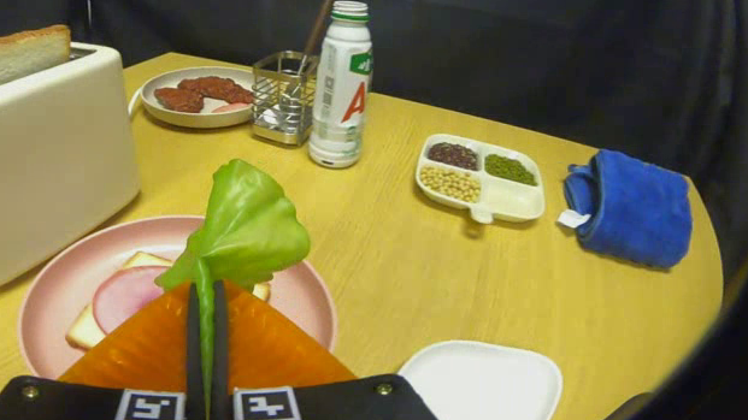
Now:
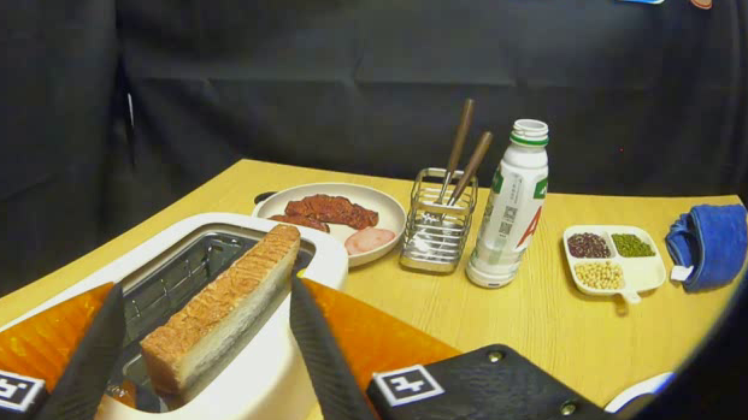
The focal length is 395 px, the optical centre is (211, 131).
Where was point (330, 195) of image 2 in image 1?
[220, 77]
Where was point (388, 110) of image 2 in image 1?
[293, 16]
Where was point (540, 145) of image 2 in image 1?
[358, 20]
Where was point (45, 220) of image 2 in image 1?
hidden
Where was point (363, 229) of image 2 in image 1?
[235, 103]
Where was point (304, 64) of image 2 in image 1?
out of view
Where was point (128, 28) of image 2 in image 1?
out of view
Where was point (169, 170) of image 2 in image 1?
hidden
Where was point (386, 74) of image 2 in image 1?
out of view
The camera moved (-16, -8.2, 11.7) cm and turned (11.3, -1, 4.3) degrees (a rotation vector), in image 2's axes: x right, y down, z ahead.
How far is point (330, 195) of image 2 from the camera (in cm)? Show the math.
Same point in image 1: (220, 77)
Lens distortion: too large to triangulate
Depth by eye ≈ 58.9 cm
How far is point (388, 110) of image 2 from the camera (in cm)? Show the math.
Same point in image 1: (293, 16)
Lens distortion: too large to triangulate
Depth by eye ≈ 67.5 cm
